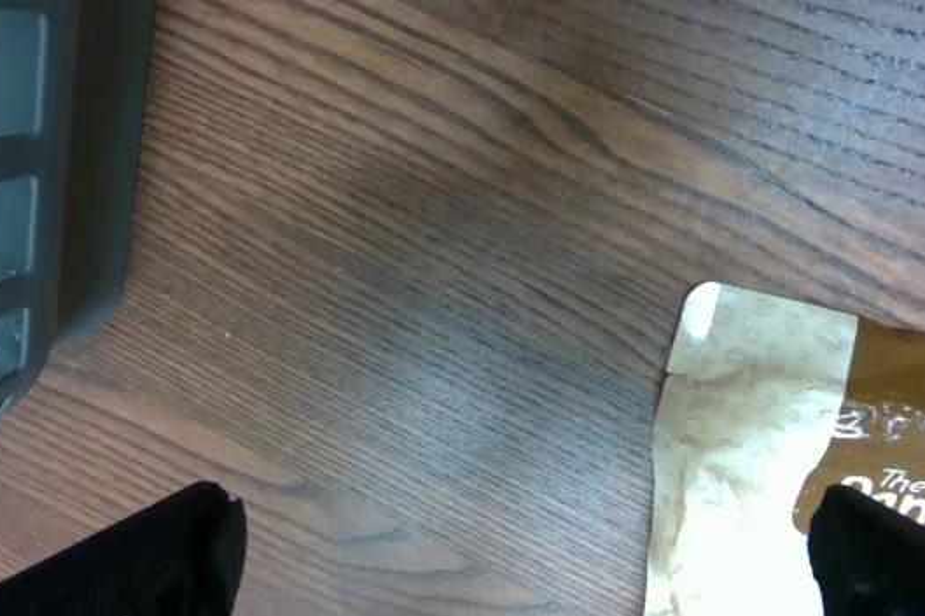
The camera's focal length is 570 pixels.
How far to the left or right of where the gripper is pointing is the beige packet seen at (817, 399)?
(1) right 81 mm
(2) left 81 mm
1
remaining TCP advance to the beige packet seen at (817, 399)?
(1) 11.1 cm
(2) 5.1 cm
2
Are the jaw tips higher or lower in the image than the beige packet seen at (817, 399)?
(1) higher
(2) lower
2
